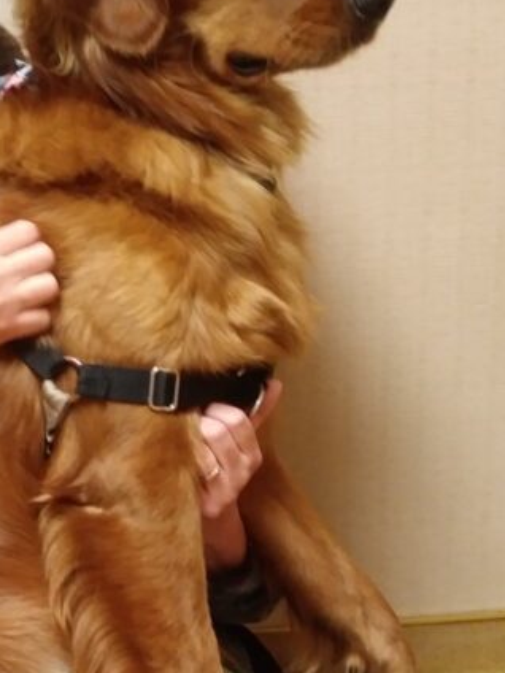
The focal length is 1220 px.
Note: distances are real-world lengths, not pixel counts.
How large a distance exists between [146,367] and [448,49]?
35.6 inches

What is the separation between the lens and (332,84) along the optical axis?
195cm

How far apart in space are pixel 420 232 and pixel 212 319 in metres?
0.77

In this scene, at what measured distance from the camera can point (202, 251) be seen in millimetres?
1361

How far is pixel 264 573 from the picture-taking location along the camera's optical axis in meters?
1.68

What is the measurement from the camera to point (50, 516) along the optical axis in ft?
4.31

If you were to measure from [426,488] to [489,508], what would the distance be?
0.12 metres

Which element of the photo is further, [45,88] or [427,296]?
[427,296]

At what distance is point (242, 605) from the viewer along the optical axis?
167cm

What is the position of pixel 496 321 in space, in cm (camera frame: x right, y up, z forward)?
(40, 2, 208)

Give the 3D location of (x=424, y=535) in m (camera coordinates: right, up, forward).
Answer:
(0.30, -0.34, 2.13)

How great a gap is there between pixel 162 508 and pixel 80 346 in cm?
20

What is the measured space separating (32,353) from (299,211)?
29.4 inches

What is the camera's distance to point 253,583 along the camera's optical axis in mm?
1671

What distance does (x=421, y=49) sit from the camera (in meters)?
1.96

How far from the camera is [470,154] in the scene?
2011 mm

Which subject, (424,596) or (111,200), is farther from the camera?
(424,596)

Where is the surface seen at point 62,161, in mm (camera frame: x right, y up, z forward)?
(-210, 192, 1366)

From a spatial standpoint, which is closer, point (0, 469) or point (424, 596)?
point (0, 469)

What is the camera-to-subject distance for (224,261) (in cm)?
138

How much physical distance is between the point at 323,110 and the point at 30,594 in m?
0.96
